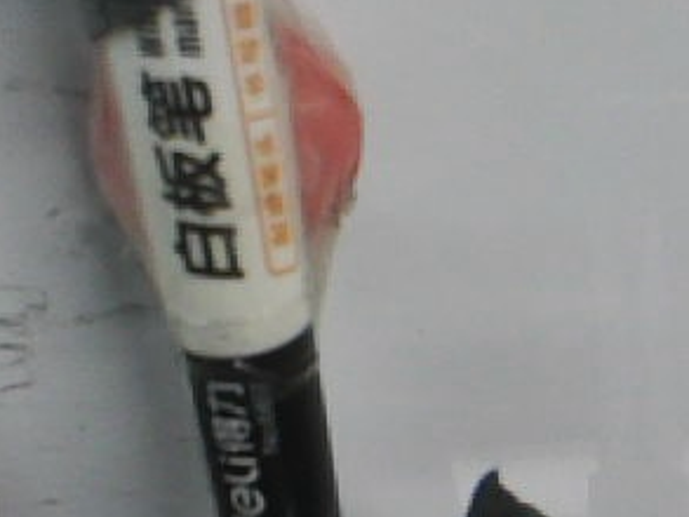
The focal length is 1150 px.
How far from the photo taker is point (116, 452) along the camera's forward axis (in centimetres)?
14.9

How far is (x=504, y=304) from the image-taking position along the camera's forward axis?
0.15 m

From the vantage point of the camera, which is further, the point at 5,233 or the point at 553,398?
the point at 553,398

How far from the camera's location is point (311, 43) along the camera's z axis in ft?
0.42

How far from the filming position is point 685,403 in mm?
162

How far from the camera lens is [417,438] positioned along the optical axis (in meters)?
0.16

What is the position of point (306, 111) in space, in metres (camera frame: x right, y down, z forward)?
(-0.004, -0.015, 0.117)

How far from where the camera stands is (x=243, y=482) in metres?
0.12

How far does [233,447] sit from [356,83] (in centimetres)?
4.4

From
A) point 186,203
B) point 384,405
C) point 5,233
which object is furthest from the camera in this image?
point 384,405

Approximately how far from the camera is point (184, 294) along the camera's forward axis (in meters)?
0.11

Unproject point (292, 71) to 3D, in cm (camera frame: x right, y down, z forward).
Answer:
(-0.5, -1.8, 11.5)

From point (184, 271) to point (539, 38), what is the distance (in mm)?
52

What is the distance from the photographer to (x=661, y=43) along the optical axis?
140 millimetres

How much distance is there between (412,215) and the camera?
143mm

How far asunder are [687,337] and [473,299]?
3.0 cm

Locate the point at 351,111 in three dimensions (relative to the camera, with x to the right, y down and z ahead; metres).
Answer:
(0.001, -0.016, 0.124)

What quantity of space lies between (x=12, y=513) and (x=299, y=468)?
49 mm

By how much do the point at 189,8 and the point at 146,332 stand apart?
0.173 ft

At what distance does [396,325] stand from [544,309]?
0.064ft

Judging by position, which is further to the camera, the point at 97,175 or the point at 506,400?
the point at 506,400

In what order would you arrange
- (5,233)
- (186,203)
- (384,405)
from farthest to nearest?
(384,405) → (5,233) → (186,203)

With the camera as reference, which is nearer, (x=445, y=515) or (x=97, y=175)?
(x=97, y=175)
